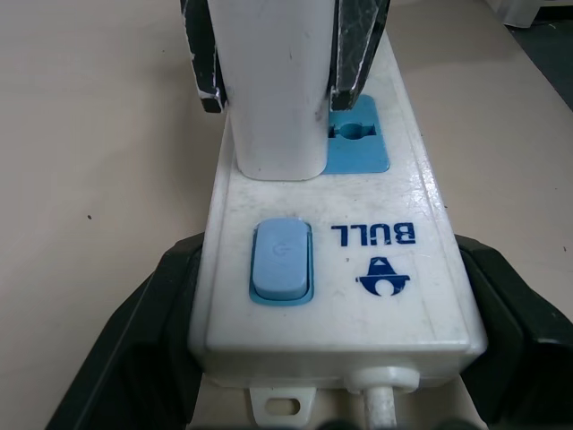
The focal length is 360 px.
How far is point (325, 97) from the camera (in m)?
0.08
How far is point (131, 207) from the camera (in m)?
0.12
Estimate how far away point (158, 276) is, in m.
0.07
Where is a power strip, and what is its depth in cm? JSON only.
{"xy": [333, 268], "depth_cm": 7.4}
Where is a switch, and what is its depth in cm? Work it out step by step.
Position in the image: (281, 262)
Edge pixels: (251, 256), (310, 260)
Size in the image = √((310 - 251)² + (260 - 256)²) = 59 px
Actual size ≈ 1.2 cm
Distance from the camera = focal length · actual size / size in the image = 360 · 1.2 / 59 = 7.3 cm
